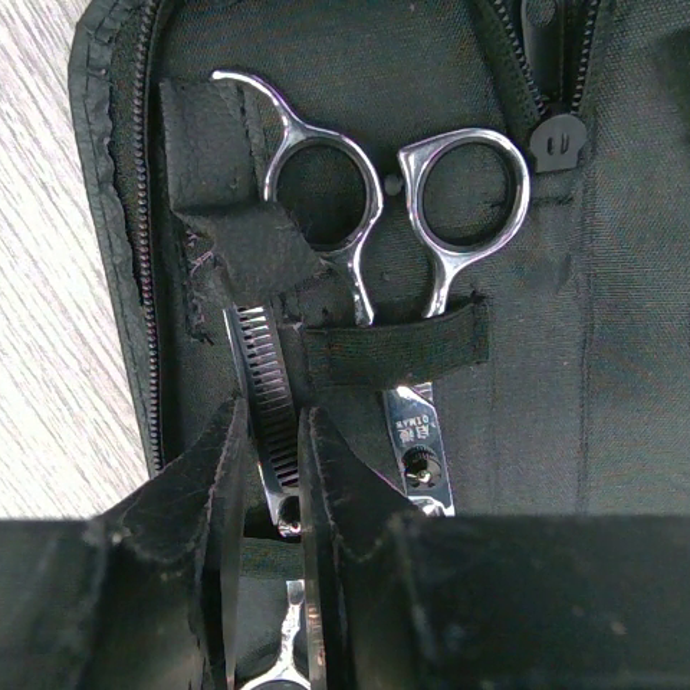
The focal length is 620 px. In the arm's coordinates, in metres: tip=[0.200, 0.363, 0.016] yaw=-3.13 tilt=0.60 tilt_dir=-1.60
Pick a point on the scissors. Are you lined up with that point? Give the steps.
Scissors: at (414, 431)
Going straight down, the gripper lands at: (276, 413)
Gap right in the image ≈ 0.033 m
Gap up in the image ≈ -0.002 m
Image right, in the arm's axes = (cos(yaw), sin(yaw)) = (cos(-3.13), sin(-3.13)) = (-1.000, -0.012)
Image up, in the arm's axes = (-sin(yaw), cos(yaw)) = (0.012, -1.000)
Move = gap right * image right + gap up * image up = 0.033 * (-1.000, -0.012) + (-0.002) * (0.012, -1.000) = (-0.033, 0.002) m
Goal = tip + move = (0.200, 0.363) + (-0.033, 0.002) = (0.167, 0.365) m
Length of the move = sqrt((-0.033)^2 + 0.002^2) = 0.033 m
Lined up (within 0.02 m)? 0.033 >= 0.02, so no
